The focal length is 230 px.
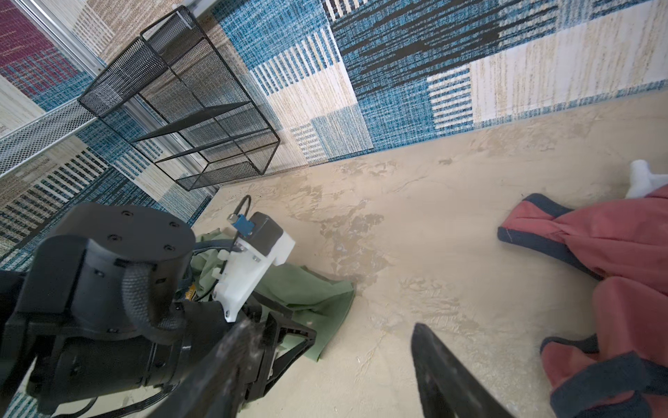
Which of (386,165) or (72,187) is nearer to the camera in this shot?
(386,165)

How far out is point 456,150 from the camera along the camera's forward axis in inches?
17.07

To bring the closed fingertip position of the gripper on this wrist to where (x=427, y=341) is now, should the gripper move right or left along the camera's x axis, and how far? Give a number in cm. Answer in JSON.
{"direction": "right", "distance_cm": 3.5}

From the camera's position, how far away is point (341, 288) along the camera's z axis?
0.32 metres

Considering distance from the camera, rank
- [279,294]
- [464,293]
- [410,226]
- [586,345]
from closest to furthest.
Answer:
1. [586,345]
2. [464,293]
3. [279,294]
4. [410,226]

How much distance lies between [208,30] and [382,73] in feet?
1.22

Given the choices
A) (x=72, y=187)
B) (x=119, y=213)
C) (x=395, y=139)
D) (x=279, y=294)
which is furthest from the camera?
(x=72, y=187)

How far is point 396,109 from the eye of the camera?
49.8 cm

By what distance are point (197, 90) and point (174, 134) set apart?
0.676 ft

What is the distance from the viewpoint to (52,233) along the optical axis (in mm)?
124

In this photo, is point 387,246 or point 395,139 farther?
point 395,139

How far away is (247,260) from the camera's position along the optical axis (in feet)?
0.73

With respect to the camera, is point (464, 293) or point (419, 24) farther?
point (419, 24)

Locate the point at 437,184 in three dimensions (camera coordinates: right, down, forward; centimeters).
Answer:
(18.4, -3.5, 40.4)

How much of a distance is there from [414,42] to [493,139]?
20.9 cm

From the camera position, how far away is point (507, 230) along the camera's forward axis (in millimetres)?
279

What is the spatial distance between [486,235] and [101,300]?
380 mm

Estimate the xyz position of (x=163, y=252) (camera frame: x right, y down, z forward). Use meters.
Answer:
(-0.102, 0.027, 0.144)

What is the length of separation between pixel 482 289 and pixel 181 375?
0.31 meters

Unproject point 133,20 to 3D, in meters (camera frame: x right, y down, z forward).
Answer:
(-0.431, -0.382, 0.515)

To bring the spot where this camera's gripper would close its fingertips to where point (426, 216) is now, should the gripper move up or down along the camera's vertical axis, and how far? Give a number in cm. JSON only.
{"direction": "up", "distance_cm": 3.5}

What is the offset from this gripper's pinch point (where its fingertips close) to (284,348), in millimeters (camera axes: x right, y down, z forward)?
(-52, 103, 177)

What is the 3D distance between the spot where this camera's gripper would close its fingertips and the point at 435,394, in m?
0.04

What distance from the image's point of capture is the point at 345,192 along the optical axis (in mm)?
505

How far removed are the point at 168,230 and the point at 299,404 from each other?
0.841 feet

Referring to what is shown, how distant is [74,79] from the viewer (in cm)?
60.9

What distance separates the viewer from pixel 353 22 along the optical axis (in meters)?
0.41
